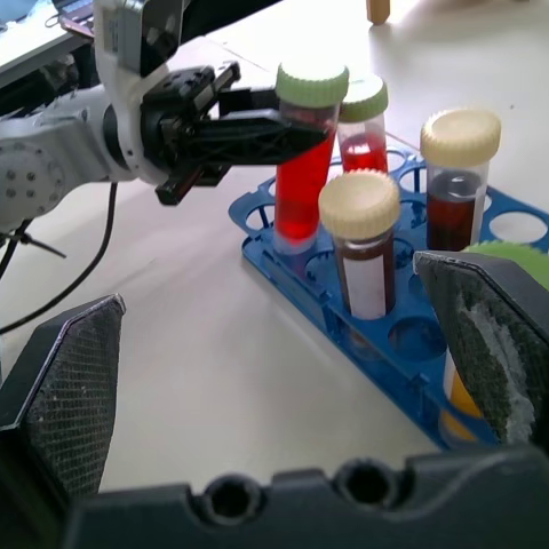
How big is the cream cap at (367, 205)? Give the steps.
Physical size ~ 3.4 cm
Opposite edges: (319, 205), (399, 205)
Size in the image = 399 - 319 = 80 px
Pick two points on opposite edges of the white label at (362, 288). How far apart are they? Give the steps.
Physical size ~ 1.7 cm
Opposite edges: (348, 289), (384, 287)
Size in the image = sqrt((384 - 348)**2 + (289 - 287)**2) = 36 px
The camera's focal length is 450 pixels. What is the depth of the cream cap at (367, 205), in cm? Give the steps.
Depth = focal length * physical size / size in the image = 450 * 3.4 / 80 = 19.1 cm
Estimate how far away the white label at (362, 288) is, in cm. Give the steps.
Depth = focal length * physical size / size in the image = 450 * 1.7 / 36 = 21.2 cm
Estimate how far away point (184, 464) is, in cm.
25.3
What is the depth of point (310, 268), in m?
0.281
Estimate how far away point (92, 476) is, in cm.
7.4
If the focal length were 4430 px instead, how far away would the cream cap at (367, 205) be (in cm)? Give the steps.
Depth = focal length * physical size / size in the image = 4430 * 3.4 / 80 = 188.3 cm
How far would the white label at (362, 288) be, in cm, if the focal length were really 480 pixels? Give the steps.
Depth = focal length * physical size / size in the image = 480 * 1.7 / 36 = 22.7 cm
